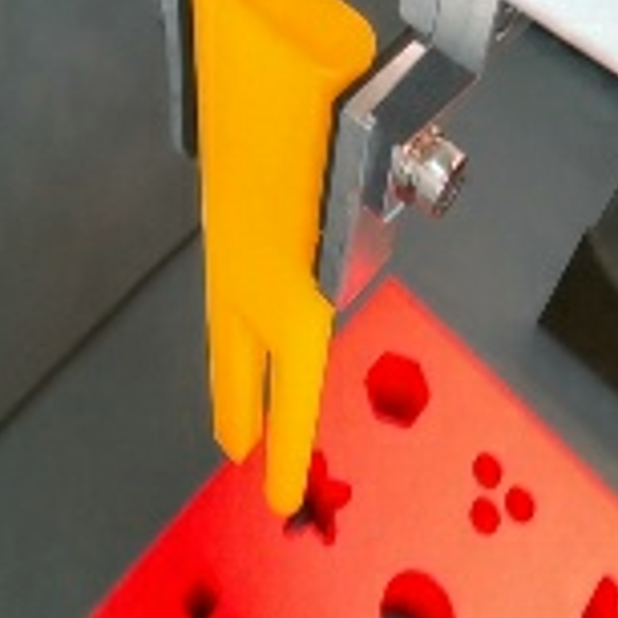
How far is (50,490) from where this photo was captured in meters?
0.364

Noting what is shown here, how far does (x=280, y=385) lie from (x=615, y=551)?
231mm

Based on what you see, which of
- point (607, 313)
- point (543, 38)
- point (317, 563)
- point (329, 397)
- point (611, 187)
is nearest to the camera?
point (317, 563)

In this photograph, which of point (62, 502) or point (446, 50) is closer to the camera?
point (446, 50)

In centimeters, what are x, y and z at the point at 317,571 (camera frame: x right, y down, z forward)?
(0.4, 9.7, 31.2)

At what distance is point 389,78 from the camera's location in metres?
0.108

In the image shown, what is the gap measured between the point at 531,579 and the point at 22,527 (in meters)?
0.278

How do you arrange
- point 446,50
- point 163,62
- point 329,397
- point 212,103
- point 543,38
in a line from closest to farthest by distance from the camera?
point 446,50 → point 212,103 → point 329,397 → point 163,62 → point 543,38

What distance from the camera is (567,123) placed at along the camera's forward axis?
556mm

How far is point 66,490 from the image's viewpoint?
14.39 inches

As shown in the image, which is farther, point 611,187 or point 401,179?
point 611,187

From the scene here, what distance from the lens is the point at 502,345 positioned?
447 mm

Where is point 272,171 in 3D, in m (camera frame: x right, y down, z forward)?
(-0.008, -0.022, 0.137)

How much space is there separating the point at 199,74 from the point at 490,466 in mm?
267

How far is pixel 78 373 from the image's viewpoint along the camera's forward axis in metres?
0.401

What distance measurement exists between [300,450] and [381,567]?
130 millimetres

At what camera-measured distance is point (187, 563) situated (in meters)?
0.306

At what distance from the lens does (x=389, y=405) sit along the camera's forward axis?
0.401m

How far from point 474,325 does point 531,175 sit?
12.9 centimetres

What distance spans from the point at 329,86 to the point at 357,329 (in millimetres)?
266

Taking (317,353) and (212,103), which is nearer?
(212,103)

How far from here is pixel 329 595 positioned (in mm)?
308

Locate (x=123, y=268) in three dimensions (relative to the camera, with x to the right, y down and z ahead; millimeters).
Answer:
(-126, -21, 420)
